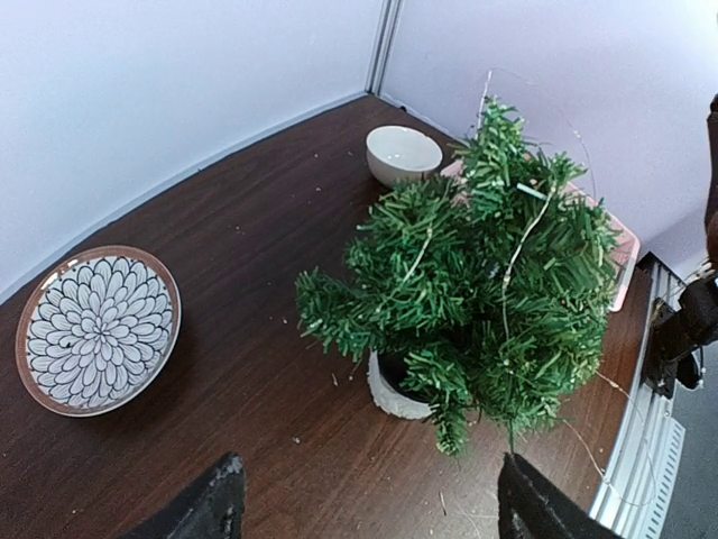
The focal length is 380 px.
What depth does the camera see pixel column 309, row 477 at?
about 316 mm

is pixel column 104, row 464 more distant from the lens than pixel column 387, row 221
(Y/N)
Y

What distance is pixel column 624, row 154 from the camera at?
about 556 mm

distance pixel column 254, row 20 and pixel column 387, row 221
about 484 mm

Please tell me the depth of pixel column 254, row 20 as seen from the camera.
about 460 mm

In this photo, does pixel column 269, row 89 lie less than 300 mm from the point the shot was taken from? (Y/N)
N

